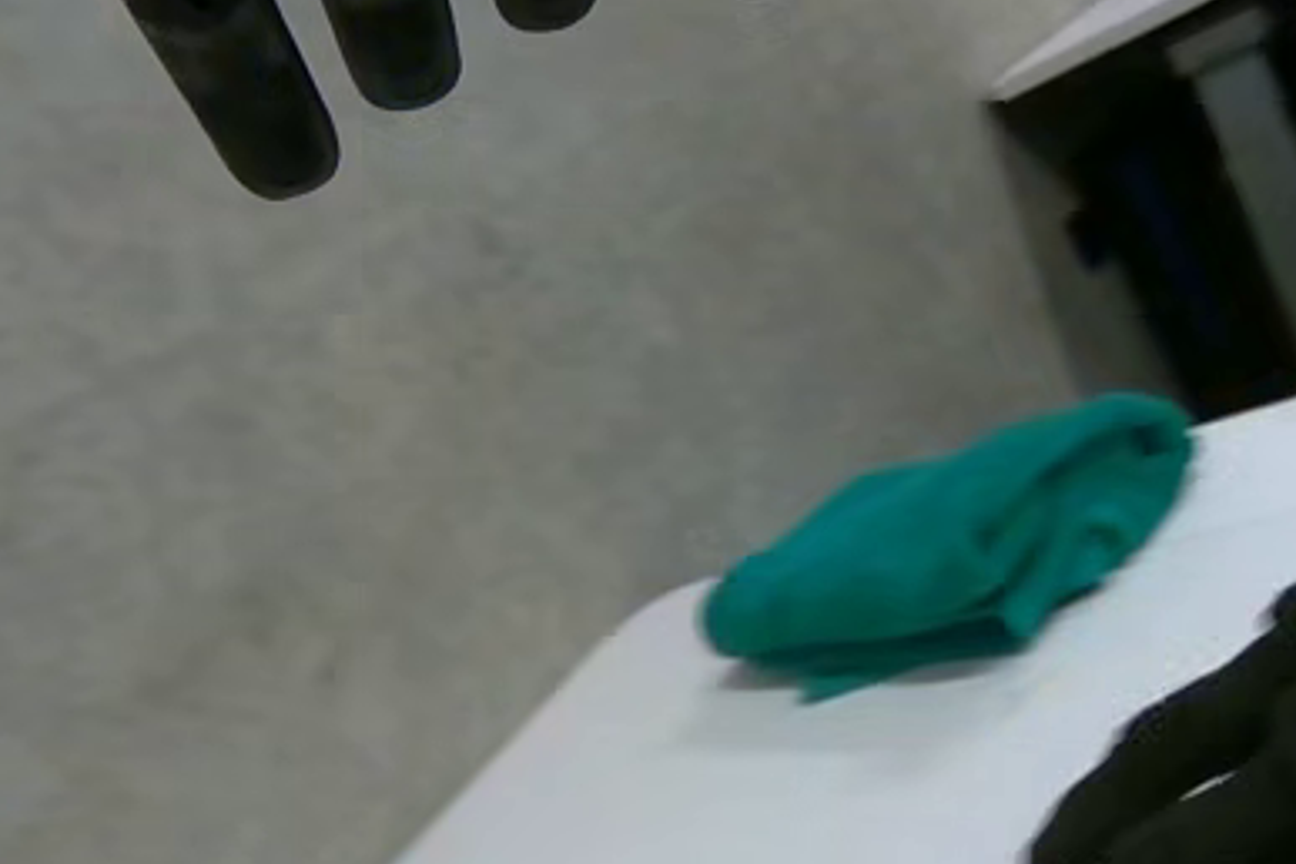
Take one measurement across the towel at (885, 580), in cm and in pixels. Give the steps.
Actual size ≈ 24.5 cm
Edges: (711, 639), (1181, 482)
Size in the image = √((1181 − 711)² + (639 − 482)²) = 496 px
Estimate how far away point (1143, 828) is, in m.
0.22
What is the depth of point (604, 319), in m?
1.00
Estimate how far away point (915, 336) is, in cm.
137.9
